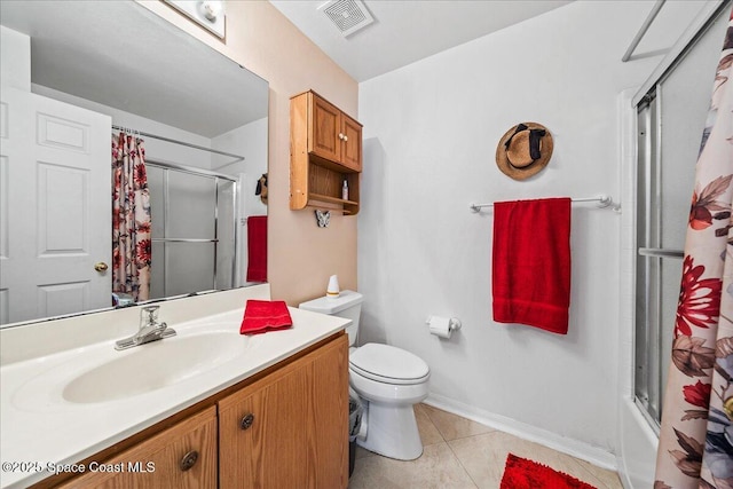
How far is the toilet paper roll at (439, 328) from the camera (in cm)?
164.2
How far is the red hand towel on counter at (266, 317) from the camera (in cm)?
103.3
